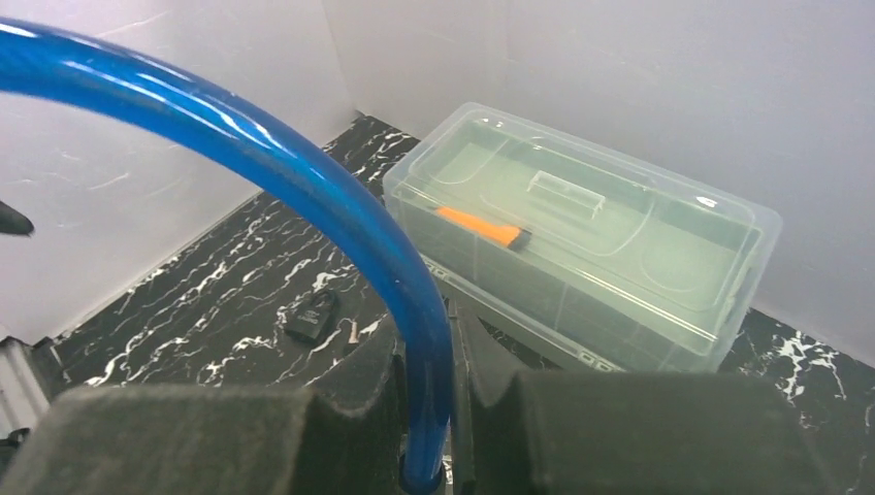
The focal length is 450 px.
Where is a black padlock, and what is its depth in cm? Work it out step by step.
Pixel: (311, 324)
Edges: (298, 306), (332, 325)
Size in the image = √((332 - 298)² + (325 - 306)²) = 39 px
Actual size ≈ 5.7 cm
Depth = focal length · actual size / size in the image = 450 · 5.7 / 39 = 65.8 cm
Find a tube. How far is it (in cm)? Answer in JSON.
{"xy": [65, 67], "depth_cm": 6.8}
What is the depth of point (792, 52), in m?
0.412
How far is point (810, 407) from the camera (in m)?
0.530
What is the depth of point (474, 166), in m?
0.540
